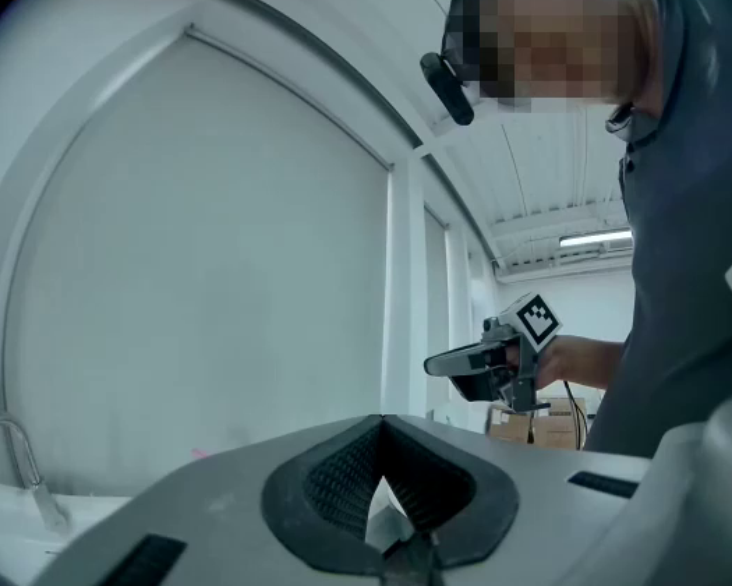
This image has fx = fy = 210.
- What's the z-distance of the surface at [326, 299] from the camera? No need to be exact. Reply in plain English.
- Around 935 mm.
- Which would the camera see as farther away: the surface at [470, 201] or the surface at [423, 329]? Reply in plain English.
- The surface at [470, 201] is further.
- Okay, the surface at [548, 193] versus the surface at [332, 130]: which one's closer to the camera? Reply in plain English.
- The surface at [332, 130], it seems.
